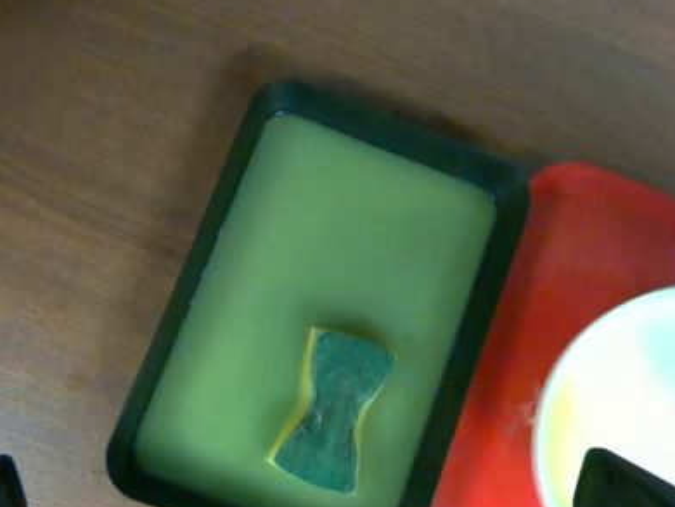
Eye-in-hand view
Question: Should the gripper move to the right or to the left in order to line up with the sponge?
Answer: right

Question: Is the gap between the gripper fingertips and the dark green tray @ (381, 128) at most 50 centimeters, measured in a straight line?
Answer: yes

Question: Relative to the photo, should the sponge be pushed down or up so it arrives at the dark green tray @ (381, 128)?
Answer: up

